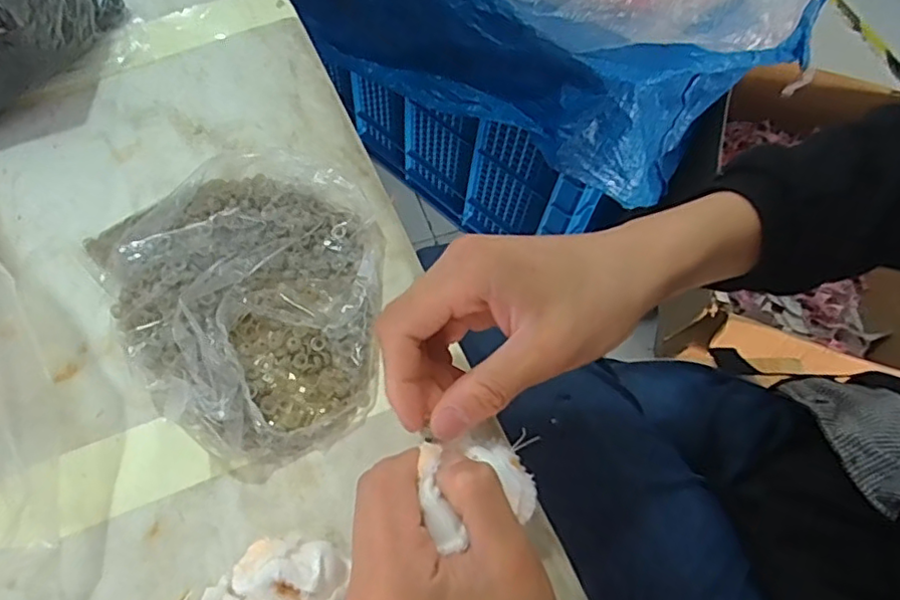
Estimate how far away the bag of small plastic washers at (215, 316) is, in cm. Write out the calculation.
Endpoints: (193, 173), (330, 444)
Actual span ≈ 17.9 cm
Apparent span = √((330 − 193)² + (444 − 173)²) = 304 px
Focal length ≈ 610 px
Distance = focal length × actual span / apparent span = 610 × 17.9 / 304 = 35.9 cm
